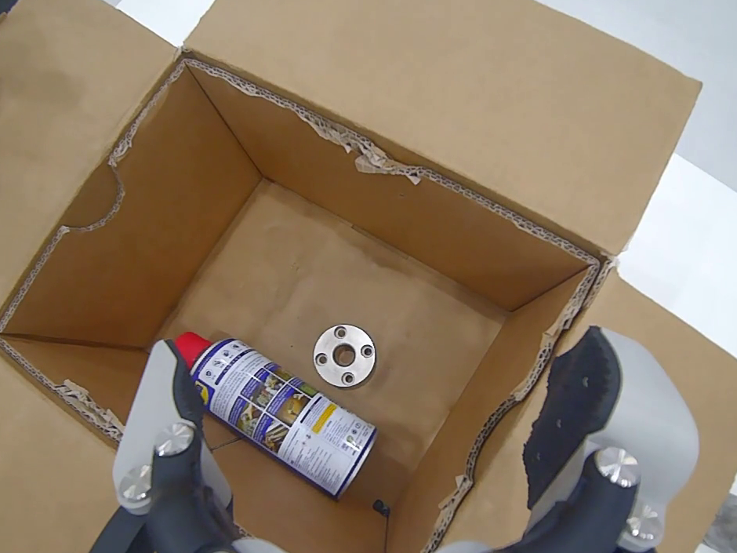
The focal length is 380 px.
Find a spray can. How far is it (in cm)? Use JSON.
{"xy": [264, 402], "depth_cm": 29.3}
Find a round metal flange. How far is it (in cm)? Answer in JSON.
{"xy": [344, 356], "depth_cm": 35.2}
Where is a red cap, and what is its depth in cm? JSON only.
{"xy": [194, 345], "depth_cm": 32.3}
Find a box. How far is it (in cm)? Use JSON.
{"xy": [379, 140], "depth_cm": 22.1}
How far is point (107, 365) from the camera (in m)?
0.29
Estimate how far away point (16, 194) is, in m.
0.23
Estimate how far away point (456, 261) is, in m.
0.31
